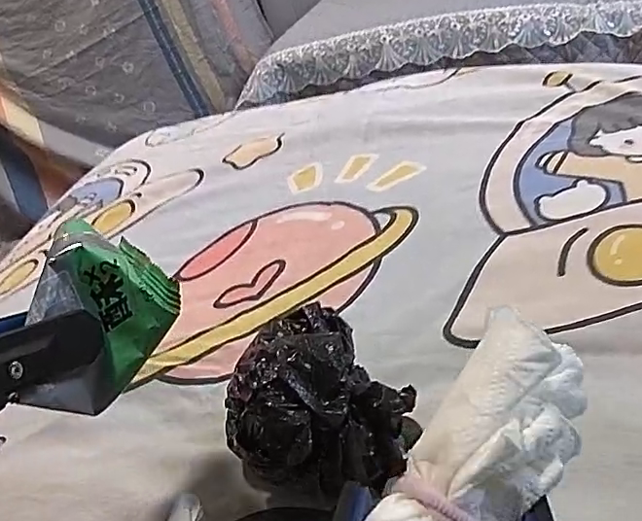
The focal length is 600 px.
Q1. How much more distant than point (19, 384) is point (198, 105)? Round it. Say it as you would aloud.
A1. Seventy-one inches

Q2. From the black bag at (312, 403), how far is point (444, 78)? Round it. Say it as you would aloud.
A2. Sixteen inches

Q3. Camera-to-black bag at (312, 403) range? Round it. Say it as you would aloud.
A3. Eight inches

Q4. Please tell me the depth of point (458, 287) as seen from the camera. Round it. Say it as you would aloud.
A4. Eleven inches

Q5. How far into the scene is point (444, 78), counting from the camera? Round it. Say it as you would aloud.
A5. Twenty-one inches

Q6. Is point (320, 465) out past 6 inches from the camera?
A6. Yes

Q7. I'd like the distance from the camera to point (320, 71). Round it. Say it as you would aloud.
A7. Fifty-three inches

